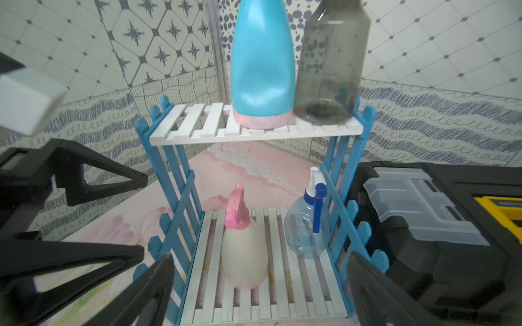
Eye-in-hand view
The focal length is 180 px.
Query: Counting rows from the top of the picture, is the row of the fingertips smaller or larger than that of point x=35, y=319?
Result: smaller
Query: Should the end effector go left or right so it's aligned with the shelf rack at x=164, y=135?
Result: left
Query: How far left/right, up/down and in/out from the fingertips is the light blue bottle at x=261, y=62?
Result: right 0.2 cm, up 8.7 cm and forward 15.6 cm
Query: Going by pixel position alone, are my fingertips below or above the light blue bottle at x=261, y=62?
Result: below
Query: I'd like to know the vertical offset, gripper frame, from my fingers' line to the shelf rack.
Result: up 1.1 cm
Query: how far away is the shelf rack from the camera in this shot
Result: roughly 22.9 cm
